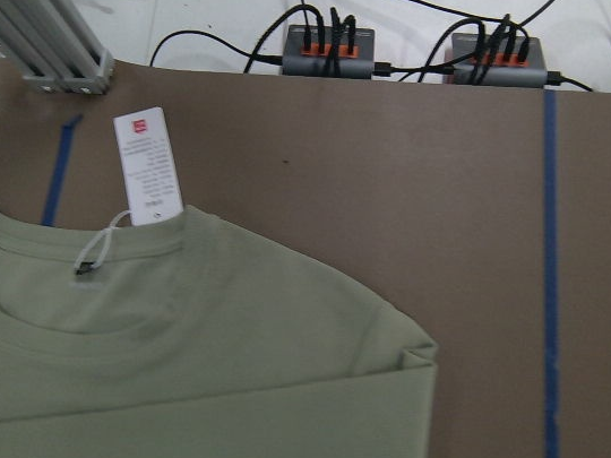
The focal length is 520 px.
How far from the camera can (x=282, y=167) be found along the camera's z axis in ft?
1.408

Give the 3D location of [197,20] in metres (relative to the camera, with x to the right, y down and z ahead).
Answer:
(-0.121, -0.234, 0.590)

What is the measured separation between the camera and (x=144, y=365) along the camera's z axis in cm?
39.3

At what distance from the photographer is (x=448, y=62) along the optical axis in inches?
20.23

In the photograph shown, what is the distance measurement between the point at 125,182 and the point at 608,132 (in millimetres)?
399

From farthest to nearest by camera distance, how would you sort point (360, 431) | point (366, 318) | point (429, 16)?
point (429, 16), point (366, 318), point (360, 431)

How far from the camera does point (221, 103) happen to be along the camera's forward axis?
445mm

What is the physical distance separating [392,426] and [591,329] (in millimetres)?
167

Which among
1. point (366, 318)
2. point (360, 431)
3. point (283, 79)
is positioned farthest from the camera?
point (283, 79)

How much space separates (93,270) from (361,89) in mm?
263

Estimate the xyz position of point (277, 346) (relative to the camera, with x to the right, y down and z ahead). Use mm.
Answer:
(-21, 88, 393)

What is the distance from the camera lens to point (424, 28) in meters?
0.571

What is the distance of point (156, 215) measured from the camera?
1.388 ft

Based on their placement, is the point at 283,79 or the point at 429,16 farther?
the point at 429,16

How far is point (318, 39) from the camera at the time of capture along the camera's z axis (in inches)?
20.70

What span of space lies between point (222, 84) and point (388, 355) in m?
0.263

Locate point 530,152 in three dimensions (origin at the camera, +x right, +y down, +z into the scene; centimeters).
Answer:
(18.4, -6.3, 42.4)

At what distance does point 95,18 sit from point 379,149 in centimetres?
38.3

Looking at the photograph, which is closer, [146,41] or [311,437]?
[311,437]

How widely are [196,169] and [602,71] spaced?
0.438m

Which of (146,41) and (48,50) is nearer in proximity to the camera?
(48,50)

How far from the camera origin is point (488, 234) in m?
0.408

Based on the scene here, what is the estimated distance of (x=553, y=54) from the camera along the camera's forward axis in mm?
555
